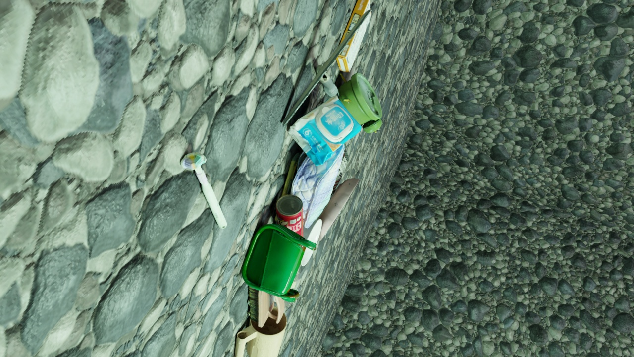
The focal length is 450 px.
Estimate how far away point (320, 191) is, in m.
0.920
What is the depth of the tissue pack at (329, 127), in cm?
85.3
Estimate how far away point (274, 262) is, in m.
0.826
